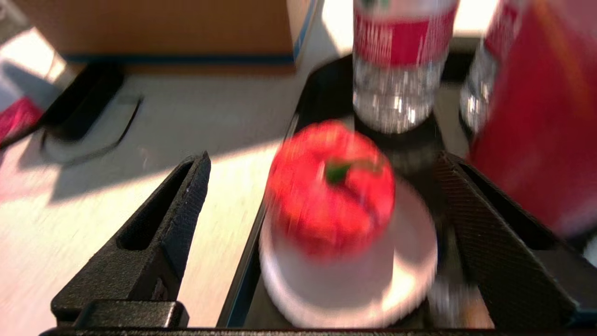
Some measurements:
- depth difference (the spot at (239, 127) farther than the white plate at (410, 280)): 4.1 inches
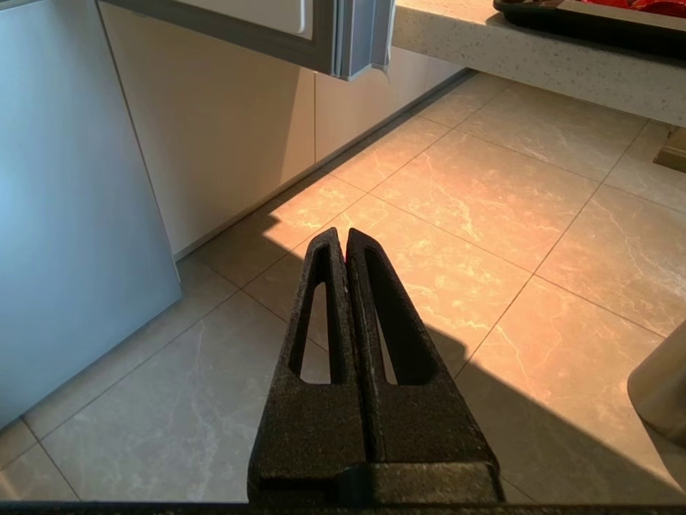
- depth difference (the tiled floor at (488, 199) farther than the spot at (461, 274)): 10.0 inches
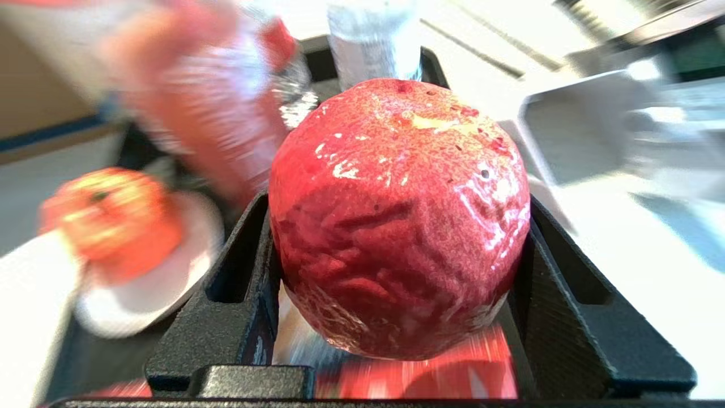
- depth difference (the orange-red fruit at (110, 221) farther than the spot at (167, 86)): 2.7 inches
